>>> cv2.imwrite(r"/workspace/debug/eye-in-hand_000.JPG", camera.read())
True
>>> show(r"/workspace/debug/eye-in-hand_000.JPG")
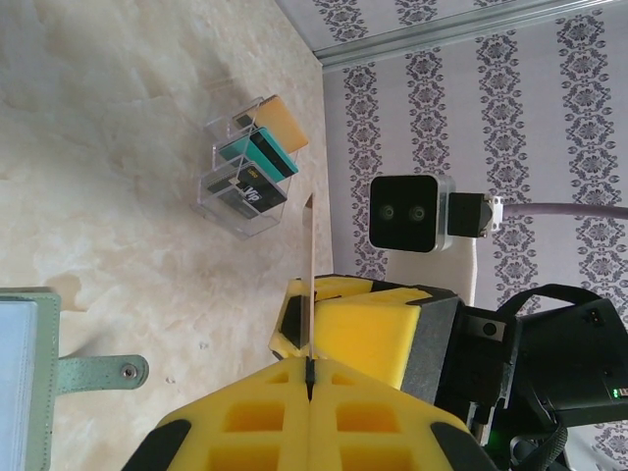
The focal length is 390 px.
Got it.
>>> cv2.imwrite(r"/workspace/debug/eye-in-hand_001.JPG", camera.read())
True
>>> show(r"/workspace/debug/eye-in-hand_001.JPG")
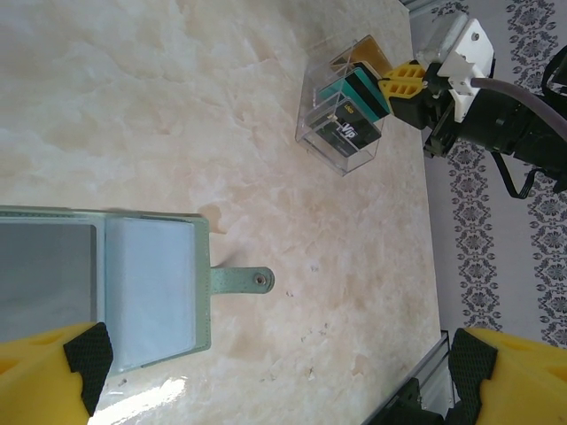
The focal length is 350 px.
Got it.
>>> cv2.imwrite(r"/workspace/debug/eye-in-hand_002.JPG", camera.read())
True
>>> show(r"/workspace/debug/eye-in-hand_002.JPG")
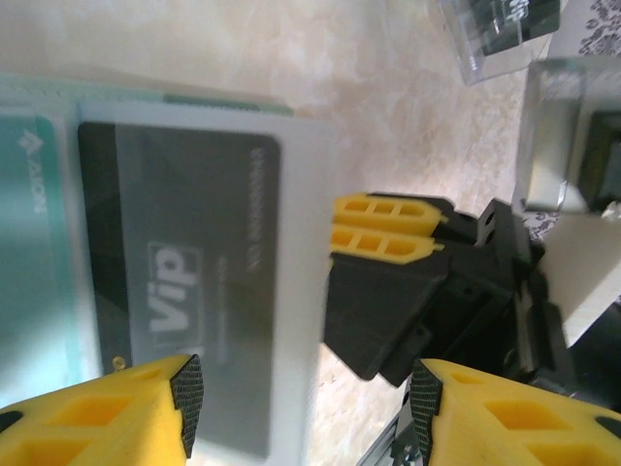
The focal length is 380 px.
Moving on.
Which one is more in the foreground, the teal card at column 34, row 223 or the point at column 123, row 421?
the point at column 123, row 421
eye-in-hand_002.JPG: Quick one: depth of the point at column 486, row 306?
124 mm
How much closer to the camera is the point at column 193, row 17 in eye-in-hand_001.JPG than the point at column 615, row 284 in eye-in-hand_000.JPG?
346 mm
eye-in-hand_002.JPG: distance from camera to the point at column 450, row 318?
132 mm
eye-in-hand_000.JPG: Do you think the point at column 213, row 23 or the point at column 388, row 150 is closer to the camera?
the point at column 213, row 23
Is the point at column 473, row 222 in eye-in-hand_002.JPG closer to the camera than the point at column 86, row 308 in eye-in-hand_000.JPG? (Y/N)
Y
